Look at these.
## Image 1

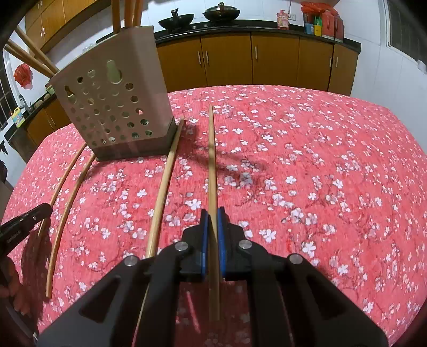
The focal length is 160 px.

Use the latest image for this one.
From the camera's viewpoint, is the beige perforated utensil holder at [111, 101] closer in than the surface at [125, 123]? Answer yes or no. Yes
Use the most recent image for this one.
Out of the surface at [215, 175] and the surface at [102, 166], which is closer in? The surface at [215, 175]
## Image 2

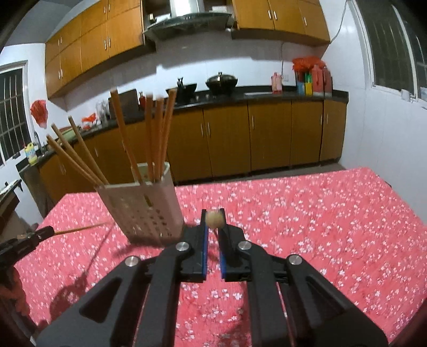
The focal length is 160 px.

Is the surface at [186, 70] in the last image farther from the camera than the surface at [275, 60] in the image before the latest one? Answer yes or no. Yes
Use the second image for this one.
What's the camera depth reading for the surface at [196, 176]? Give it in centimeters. Approximately 157.9 centimeters
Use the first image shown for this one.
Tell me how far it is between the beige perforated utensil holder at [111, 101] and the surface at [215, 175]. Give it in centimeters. Approximately 13.0 centimeters
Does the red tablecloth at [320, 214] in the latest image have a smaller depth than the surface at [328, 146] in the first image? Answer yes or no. No
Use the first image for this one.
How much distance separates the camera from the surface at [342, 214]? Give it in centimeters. Approximately 11.1 centimeters
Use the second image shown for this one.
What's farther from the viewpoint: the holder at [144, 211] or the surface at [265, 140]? The surface at [265, 140]
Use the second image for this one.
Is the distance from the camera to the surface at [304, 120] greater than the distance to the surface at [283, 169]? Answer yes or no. No
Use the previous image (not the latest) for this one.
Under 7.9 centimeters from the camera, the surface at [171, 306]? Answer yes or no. Yes
